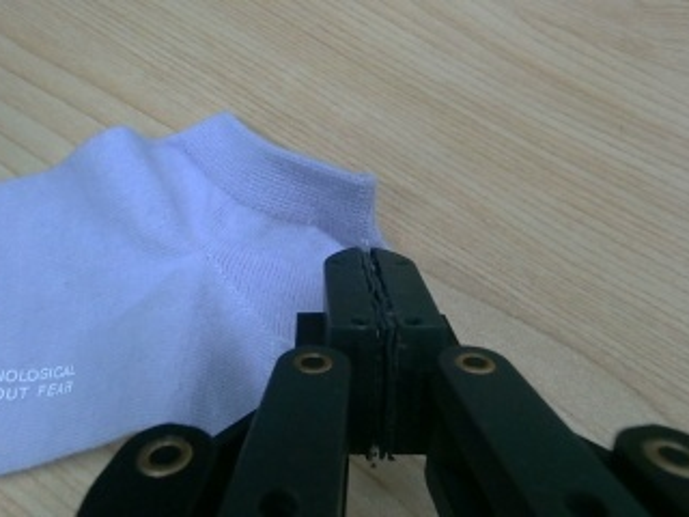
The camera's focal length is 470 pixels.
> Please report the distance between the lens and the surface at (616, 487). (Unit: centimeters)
4.9 centimeters
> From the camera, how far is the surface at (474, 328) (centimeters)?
11.1 centimeters
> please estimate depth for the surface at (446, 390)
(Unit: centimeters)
6.6 centimeters
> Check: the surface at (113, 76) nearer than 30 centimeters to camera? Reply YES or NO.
YES
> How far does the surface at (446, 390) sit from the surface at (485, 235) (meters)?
0.064 meters
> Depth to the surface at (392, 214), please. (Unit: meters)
0.125 meters
